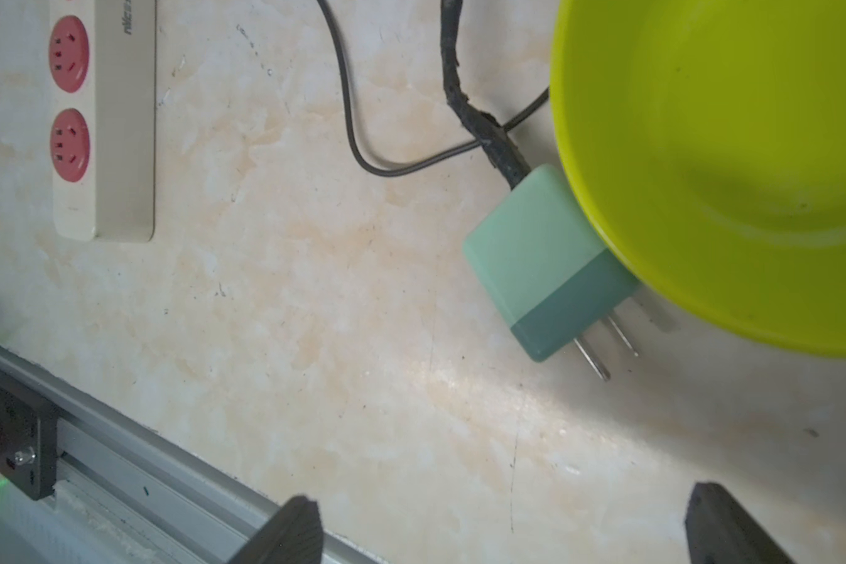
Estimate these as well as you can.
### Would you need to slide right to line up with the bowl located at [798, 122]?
yes

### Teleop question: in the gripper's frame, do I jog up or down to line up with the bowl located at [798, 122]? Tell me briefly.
The gripper should go up.

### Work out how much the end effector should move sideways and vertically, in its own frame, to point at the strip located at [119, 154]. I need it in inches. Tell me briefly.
Go 7.9 in to the left and 1.4 in up.

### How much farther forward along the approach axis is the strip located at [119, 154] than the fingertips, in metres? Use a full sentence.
The forward offset of the strip located at [119, 154] from the gripper's fingertips along the gripper's axis is 0.168 m.

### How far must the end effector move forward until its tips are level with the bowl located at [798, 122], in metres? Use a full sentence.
For the fingertips to be even with the bowl located at [798, 122], the arm must advance 0.053 m.

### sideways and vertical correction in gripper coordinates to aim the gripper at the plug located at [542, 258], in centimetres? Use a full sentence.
It's 1.7 cm to the right and 3.2 cm up in the gripper's frame.

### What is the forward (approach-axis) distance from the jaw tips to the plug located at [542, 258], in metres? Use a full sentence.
The plug located at [542, 258] lies ahead of the gripper tips, along the gripper axis, by 0.052 m.

